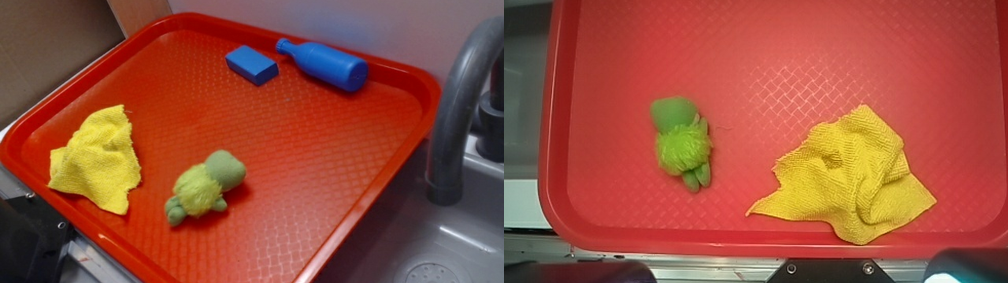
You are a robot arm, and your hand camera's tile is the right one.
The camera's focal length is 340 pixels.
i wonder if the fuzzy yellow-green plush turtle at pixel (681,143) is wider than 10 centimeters No.
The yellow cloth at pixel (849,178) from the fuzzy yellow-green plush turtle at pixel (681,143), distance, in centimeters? 13.3 centimeters.
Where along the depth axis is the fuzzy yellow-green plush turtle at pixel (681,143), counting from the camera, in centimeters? 26.7 centimeters.
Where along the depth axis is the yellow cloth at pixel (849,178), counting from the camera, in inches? 10.0 inches.
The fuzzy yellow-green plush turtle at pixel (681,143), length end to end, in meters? 0.079 meters.
